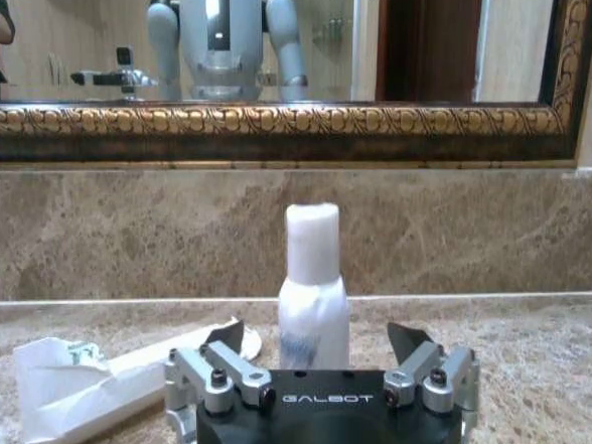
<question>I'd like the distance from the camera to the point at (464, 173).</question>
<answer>~0.390 meters.</answer>
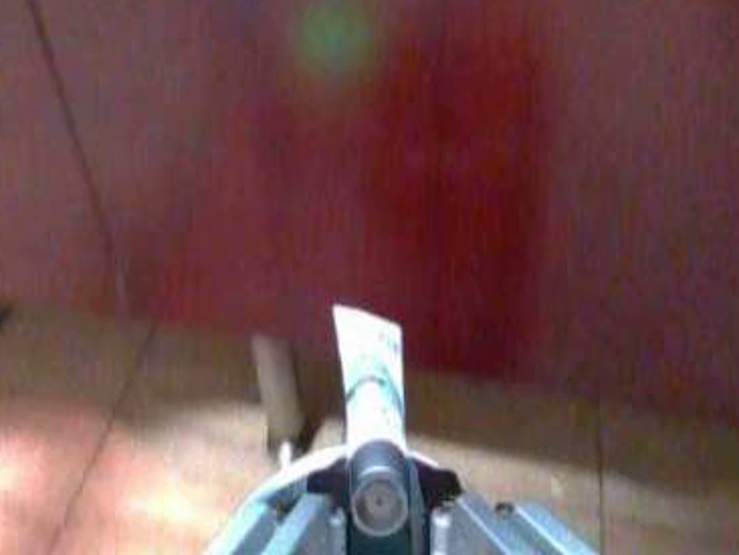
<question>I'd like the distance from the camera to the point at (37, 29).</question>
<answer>~0.507 meters.</answer>
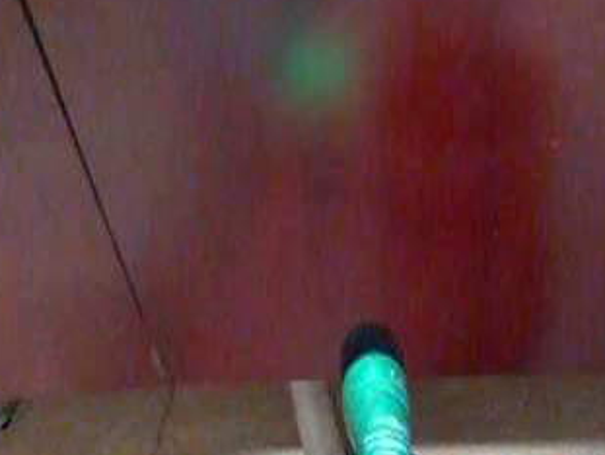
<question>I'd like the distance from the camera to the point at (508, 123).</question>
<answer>~0.440 meters.</answer>
